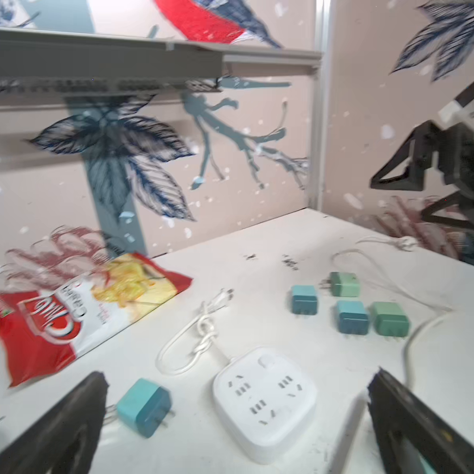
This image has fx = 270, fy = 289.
(1) Does the teal plug @ (144, 405) fall inside the right half of the frame?
A: yes
B: no
Solution: B
(2) With the photo rotated by two full turns, is the teal plug @ (144, 405) to the right or left of the white round socket block @ (265, 394)?
A: right
B: left
Solution: B
